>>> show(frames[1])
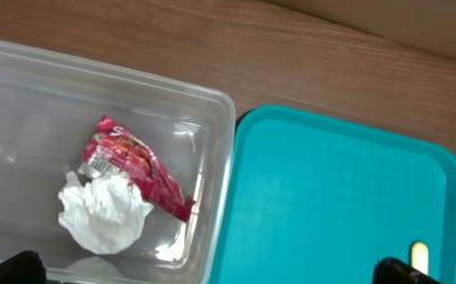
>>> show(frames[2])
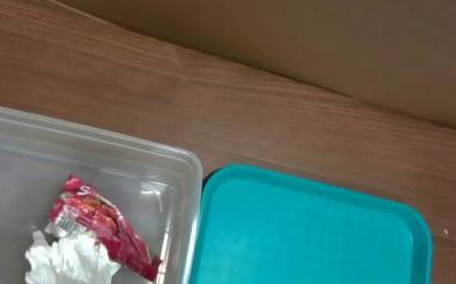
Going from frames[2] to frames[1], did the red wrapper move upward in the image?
yes
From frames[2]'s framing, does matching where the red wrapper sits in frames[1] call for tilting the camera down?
yes
